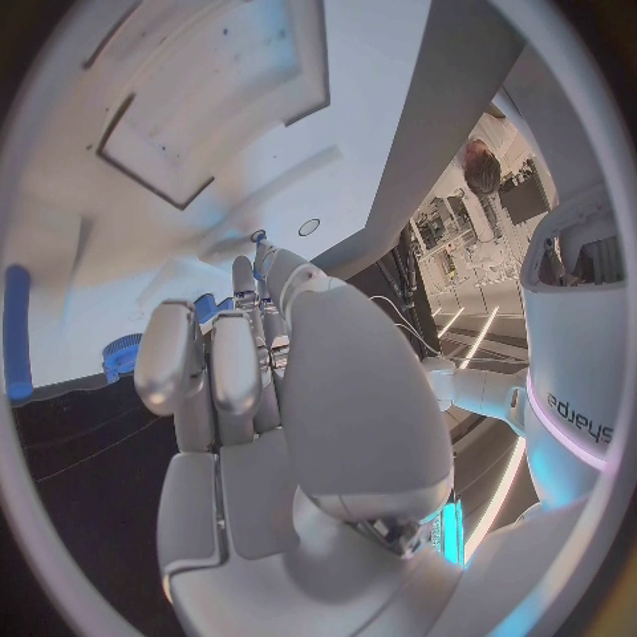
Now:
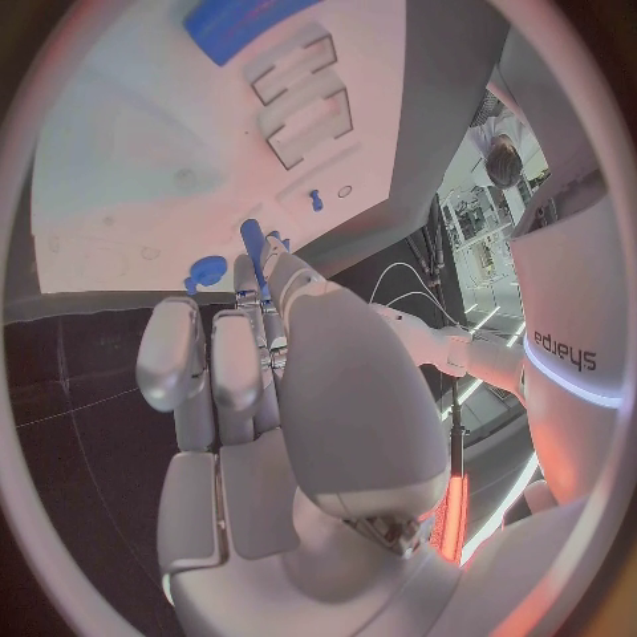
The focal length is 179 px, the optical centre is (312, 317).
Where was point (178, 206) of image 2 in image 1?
[47, 299]
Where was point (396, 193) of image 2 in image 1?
[373, 220]
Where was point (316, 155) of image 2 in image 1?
[256, 174]
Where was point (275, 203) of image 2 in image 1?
[198, 261]
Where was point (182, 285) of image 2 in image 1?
[107, 366]
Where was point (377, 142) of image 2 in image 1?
[362, 151]
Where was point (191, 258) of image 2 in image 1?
[103, 343]
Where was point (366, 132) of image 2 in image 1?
[349, 130]
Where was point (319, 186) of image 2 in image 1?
[267, 226]
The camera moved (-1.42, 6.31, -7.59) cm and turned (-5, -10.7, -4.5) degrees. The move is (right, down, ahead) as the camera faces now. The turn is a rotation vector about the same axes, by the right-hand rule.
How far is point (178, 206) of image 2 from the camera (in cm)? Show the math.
Match in image 1: (47, 299)
Lens distortion: too large to triangulate
Estimated depth: about 13.3 cm
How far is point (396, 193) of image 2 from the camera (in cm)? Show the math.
Match in image 1: (373, 220)
Lens distortion: too large to triangulate
Estimated depth: about 29.1 cm
